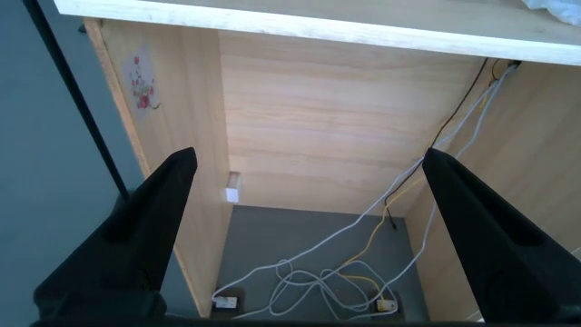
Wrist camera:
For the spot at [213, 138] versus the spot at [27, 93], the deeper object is the spot at [27, 93].
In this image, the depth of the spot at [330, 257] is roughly forty-eight inches.
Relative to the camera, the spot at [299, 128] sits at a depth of forty inches.
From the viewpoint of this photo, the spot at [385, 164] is forty-five inches away.
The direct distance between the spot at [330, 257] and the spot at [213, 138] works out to twenty-seven inches.
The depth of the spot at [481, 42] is nine inches.
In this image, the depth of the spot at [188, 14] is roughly nine inches.
